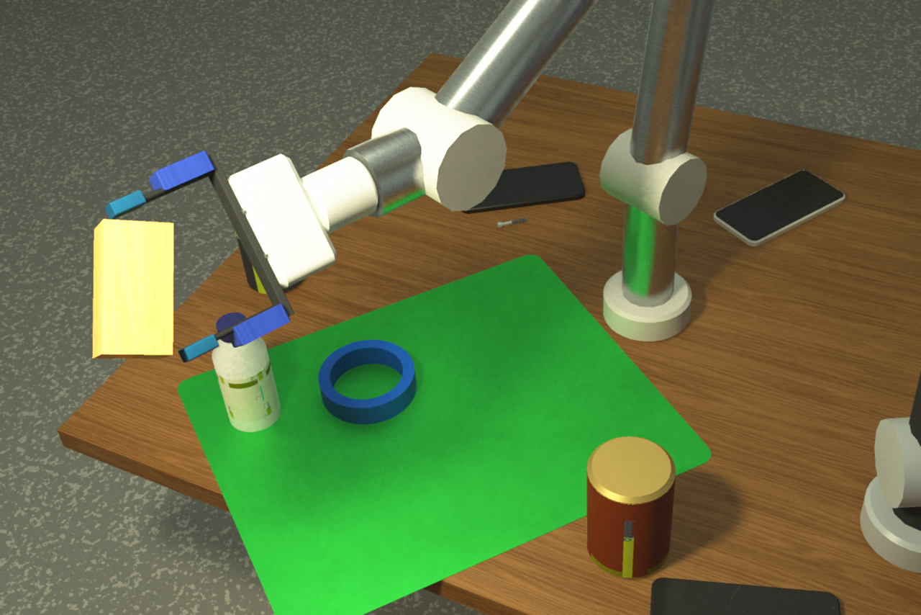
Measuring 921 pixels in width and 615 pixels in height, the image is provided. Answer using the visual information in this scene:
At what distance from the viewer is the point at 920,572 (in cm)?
102.7

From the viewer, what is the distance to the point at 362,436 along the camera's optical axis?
1.196 m

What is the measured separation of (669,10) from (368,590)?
1.904ft

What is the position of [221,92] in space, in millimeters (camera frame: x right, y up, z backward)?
(-584, 525, -2915)

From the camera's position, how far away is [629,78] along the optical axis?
2.835 meters

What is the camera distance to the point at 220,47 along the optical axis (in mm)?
3086

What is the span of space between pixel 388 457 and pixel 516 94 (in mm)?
419

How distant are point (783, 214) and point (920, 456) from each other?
49.4 cm

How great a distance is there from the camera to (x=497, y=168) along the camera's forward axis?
0.917 meters

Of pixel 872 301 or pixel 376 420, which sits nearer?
pixel 376 420

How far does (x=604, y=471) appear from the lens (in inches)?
39.32

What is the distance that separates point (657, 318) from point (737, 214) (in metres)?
0.237

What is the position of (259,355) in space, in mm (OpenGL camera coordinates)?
(-196, -47, -1162)

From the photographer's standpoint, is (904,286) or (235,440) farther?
(904,286)

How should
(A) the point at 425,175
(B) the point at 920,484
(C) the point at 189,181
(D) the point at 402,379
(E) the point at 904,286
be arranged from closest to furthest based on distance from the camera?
(C) the point at 189,181, (A) the point at 425,175, (B) the point at 920,484, (D) the point at 402,379, (E) the point at 904,286

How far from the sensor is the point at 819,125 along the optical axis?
2635mm

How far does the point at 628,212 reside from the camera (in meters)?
1.197
